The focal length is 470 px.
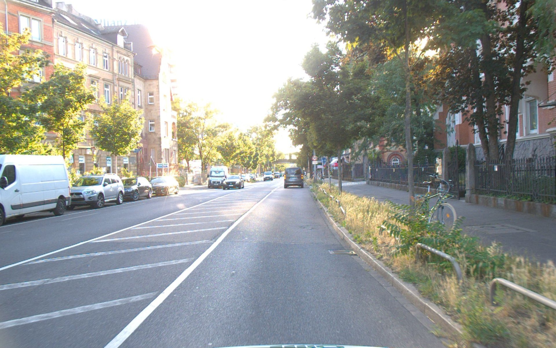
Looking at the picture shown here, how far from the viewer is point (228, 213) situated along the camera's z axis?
1748 cm

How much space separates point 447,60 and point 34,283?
45.6 feet

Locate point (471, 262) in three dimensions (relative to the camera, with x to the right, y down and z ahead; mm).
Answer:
(2298, 1059, 5686)

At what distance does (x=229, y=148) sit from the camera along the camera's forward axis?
220 feet

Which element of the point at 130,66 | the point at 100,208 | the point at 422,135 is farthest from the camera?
the point at 130,66

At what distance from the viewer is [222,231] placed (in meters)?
12.4

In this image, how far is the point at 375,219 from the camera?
1166 cm

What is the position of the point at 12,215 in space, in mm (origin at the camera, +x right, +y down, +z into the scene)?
(-9556, 1510, 16556)

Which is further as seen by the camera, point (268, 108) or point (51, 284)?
point (268, 108)

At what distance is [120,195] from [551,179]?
21.5m

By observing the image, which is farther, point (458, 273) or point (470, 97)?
point (470, 97)

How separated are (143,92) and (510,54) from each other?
173 feet

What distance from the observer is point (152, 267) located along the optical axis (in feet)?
25.0

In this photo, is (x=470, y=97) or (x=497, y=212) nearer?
(x=497, y=212)

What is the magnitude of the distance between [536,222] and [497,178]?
4729mm

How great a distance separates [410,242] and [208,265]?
3342 millimetres

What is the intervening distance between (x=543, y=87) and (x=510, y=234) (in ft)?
53.4

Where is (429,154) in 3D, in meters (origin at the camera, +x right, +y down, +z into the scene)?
(11.64, -1.26, 37.12)

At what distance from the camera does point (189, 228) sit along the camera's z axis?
13.0 meters

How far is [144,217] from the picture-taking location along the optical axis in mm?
16945

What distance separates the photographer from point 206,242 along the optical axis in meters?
10.3

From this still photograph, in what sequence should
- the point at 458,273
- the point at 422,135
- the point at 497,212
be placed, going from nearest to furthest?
the point at 458,273 < the point at 497,212 < the point at 422,135

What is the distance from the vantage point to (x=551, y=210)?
11.2 metres
